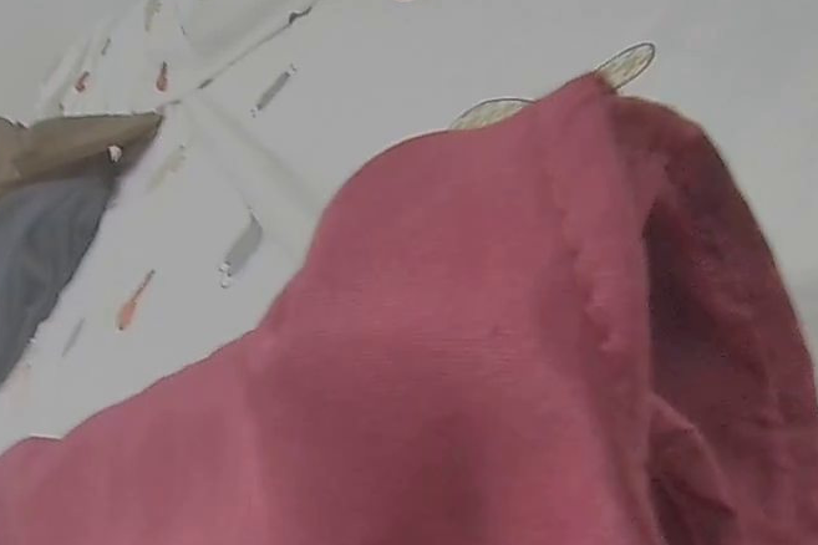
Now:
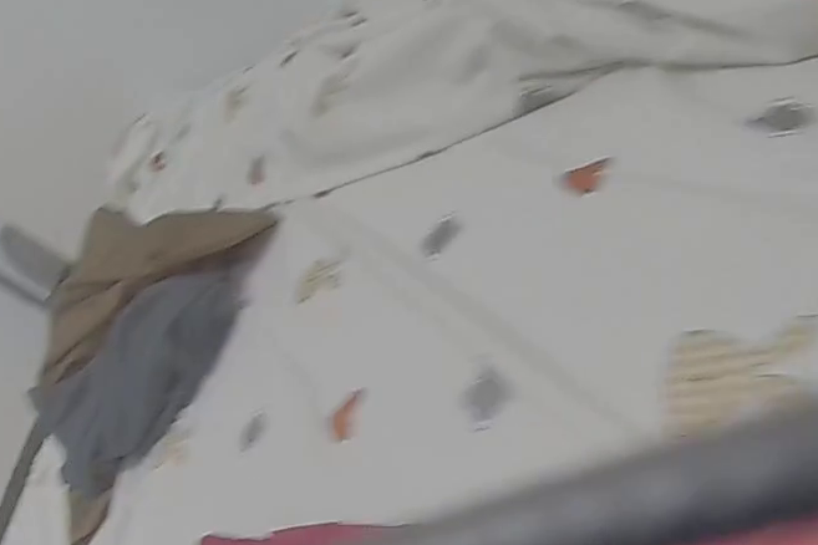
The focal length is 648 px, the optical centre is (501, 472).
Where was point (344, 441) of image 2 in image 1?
[125, 327]
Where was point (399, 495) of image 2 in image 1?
[140, 385]
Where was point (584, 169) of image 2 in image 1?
out of view
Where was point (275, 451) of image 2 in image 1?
[78, 350]
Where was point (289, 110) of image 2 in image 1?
[186, 2]
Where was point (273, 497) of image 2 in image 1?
[62, 404]
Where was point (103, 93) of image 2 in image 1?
[44, 18]
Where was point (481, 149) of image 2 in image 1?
out of view
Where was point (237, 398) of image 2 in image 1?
[75, 304]
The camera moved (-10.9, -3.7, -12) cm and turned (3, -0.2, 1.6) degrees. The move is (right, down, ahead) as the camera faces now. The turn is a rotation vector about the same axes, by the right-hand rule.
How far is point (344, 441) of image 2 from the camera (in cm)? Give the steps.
Match in image 1: (125, 327)
Lens distortion: too large to triangulate
Estimated depth ≈ 47.4 cm
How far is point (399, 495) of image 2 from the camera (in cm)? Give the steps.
Match in image 1: (140, 385)
Lens distortion: too large to triangulate
Estimated depth ≈ 41.1 cm
